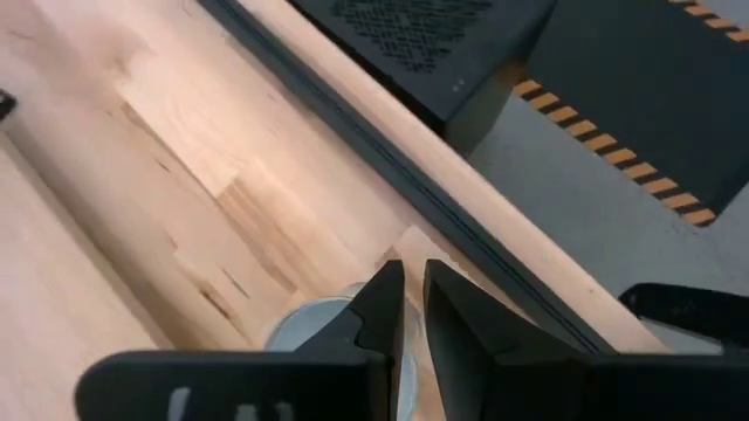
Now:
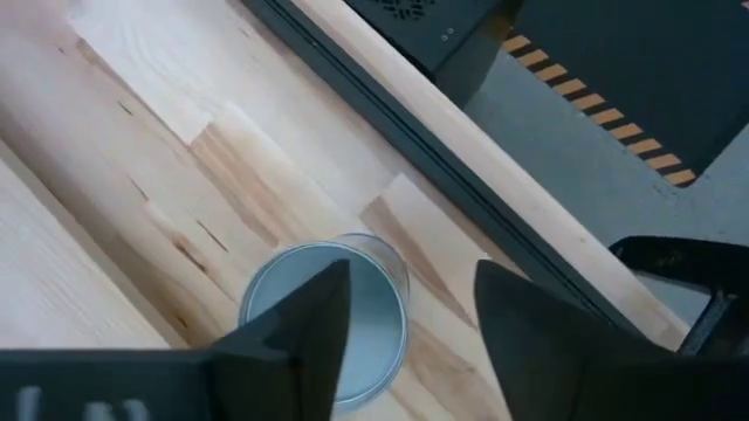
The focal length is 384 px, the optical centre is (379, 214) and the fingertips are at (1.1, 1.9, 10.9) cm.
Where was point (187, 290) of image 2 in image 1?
[210, 336]
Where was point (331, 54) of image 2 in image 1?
[349, 117]
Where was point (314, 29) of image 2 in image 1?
[334, 95]
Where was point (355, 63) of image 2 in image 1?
[371, 126]
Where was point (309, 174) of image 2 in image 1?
[328, 227]
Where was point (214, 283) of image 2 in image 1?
[236, 329]
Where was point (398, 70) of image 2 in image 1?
[410, 131]
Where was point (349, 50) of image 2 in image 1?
[365, 114]
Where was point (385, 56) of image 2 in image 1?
[399, 118]
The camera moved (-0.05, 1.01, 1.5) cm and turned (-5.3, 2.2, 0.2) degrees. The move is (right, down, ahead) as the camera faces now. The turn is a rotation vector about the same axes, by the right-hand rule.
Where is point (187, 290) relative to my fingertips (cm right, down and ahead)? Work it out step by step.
In image 1: (210, 336)
Lens distortion: small
Without the rotation = (210, 336) rotated by (5.3, -2.2, -0.2) degrees = (197, 300)
Parallax in x = 197 - 187 = 10 px
Pixels from centre = 197 - 379 = -182 px
Depth = (focal length * move right - pixels from centre * move ahead) / parallax = (384 * (-0.05) - (-182) * 1.5) / 10 = (-19.2 - (-273)) / 10 = 253.8 / 10 = 25.4 cm
Right of the camera = (x - centre x) * depth / focal length = (187 - 379) * 25.4 / 384 = -12.7 cm
Down from the camera = (y - centre y) * depth / focal length = (290 - 214) * 25.4 / 384 = 5.0 cm
Offset = (right, down, depth) - fingertips = (-12.7, 5.0, 25.4) - (1.1, 1.9, 10.9) = (-13.8, 3.1, 14.5) cm
Between the fingers? no
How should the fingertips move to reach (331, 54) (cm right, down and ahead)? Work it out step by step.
In image 1: (349, 117)
Lens distortion: small
Without the rotation = (349, 117) rotated by (5.3, -2.2, -0.2) degrees = (333, 78)
Parallax in y = 78 - 54 = 24 px
Pixels from centre = 78 - 214 = -136 px
Depth = (focal length * move down - pixels from centre * move ahead) / parallax = (384 * 1.01 - (-136) * 1.5) / 24 = (387.84 - (-204)) / 24 = 591.84 / 24 = 24.7 cm
Right of the camera = (x - centre x) * depth / focal length = (331 - 379) * 24.7 / 384 = -3.1 cm
Down from the camera = (y - centre y) * depth / focal length = (54 - 214) * 24.7 / 384 = -10.3 cm
Offset = (right, down, depth) - fingertips = (-3.1, -10.3, 24.7) - (1.1, 1.9, 10.9) = (-4.2, -12.2, 13.8) cm
Between the fingers? no
